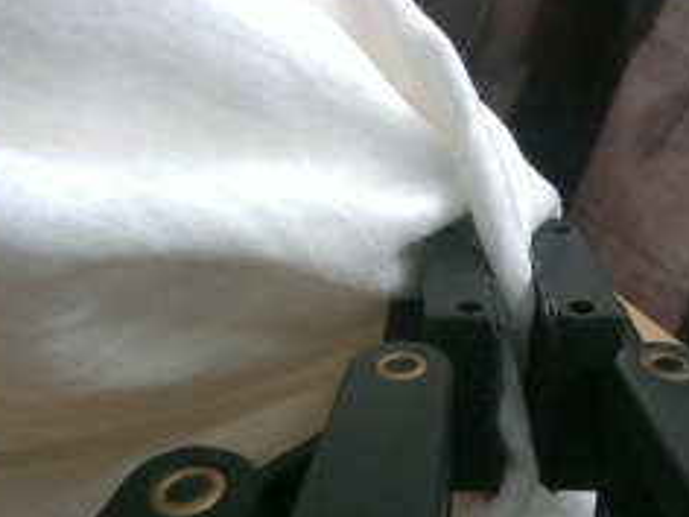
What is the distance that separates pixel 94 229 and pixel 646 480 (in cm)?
7.6

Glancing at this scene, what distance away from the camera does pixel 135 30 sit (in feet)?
0.32

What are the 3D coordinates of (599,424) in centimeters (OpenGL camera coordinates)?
(3.3, -2.2, -7.9)

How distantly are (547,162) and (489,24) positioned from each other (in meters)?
0.36

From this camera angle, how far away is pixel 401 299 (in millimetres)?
104

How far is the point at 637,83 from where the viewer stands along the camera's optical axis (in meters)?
1.24

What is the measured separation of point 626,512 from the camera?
0.238 ft

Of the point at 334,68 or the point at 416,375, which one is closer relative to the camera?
the point at 416,375

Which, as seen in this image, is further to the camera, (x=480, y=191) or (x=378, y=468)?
(x=480, y=191)

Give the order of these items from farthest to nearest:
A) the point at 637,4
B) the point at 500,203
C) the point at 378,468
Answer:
the point at 637,4
the point at 500,203
the point at 378,468

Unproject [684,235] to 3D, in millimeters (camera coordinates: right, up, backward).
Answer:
(703, 48, -1224)

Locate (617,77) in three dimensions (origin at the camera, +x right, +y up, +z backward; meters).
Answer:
(0.580, 0.387, -1.272)

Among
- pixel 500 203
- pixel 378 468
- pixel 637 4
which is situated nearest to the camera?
pixel 378 468

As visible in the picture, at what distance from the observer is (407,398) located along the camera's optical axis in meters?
0.07

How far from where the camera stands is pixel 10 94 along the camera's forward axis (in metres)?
0.10

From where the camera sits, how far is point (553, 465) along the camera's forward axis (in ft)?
0.27

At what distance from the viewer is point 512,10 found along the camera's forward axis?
4.646ft

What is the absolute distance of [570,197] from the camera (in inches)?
55.11

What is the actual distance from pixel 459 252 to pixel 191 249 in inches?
1.56

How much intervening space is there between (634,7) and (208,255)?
1.38 metres

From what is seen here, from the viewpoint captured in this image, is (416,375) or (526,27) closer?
(416,375)

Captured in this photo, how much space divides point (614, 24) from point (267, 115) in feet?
4.52

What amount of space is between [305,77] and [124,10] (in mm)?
28
